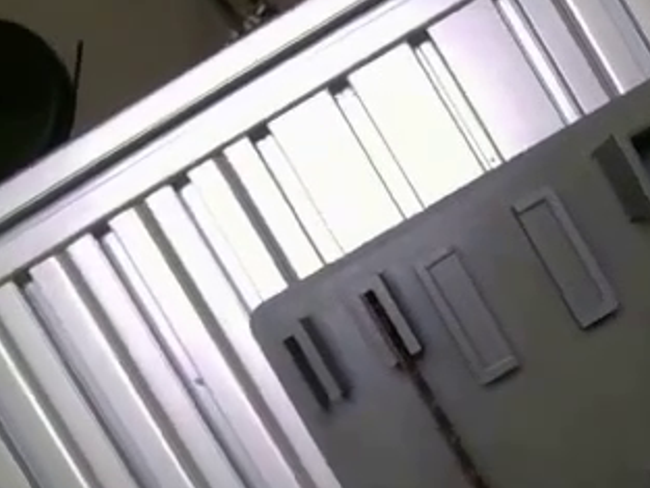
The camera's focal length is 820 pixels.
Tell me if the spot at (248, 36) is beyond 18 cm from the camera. Yep.
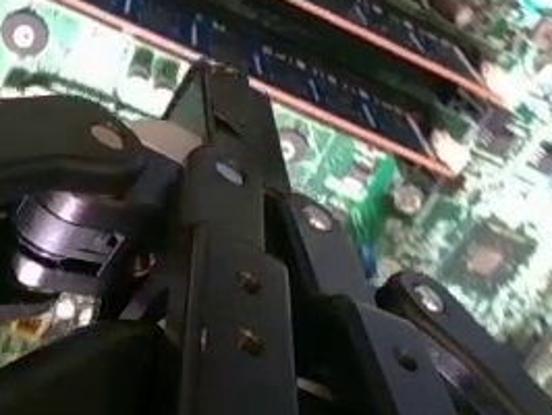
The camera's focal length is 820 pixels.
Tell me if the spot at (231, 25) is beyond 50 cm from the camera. Nope.
